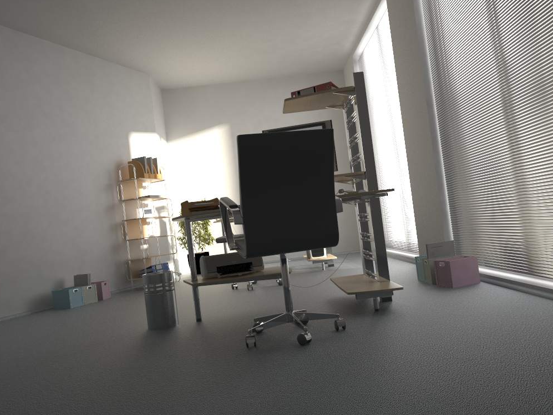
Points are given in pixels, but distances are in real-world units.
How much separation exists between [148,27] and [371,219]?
3.75m

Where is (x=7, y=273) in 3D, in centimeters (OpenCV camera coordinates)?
(-264, 65, 483)

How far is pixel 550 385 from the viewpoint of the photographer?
60.8 inches

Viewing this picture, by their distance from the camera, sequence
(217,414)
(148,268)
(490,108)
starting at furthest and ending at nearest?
(148,268), (490,108), (217,414)

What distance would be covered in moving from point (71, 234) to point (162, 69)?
9.10ft

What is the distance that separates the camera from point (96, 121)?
6.14 m

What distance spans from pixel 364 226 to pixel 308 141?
1.54 m

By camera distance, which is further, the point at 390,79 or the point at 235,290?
the point at 390,79

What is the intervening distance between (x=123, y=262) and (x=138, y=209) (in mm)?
740

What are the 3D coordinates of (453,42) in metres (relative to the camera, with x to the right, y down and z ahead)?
(1.39, -1.29, 3.86)

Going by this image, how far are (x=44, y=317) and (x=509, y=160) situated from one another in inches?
163

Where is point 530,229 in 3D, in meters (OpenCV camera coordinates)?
(1.59, 0.14, 3.07)

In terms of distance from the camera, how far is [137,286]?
21.0 ft

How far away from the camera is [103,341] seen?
3103 mm

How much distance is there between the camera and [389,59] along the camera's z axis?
5.66m

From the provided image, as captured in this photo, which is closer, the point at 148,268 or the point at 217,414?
the point at 217,414

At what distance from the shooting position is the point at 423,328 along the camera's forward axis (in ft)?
8.04

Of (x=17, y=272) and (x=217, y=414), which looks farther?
(x=17, y=272)

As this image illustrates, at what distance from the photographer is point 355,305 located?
3281mm

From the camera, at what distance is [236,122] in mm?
8012

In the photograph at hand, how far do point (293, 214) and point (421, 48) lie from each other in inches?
109

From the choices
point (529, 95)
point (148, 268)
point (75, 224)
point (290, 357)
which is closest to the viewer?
point (290, 357)

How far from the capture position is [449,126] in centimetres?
416
